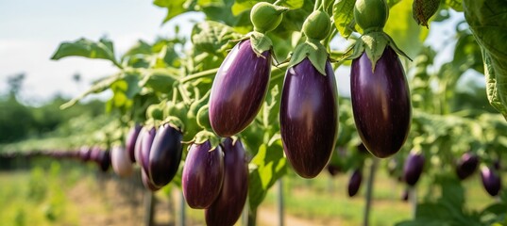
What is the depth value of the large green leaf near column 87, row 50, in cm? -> The large green leaf near column 87, row 50 sits about 137.2 cm away.
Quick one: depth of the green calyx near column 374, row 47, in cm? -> Roughly 76.9 cm from the viewpoint.
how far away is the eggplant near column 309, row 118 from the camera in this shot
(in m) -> 0.770 m from the camera.
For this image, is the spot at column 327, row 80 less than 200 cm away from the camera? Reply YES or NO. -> YES
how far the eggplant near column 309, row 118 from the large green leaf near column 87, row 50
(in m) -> 0.717 m
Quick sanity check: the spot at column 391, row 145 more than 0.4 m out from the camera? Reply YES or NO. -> YES
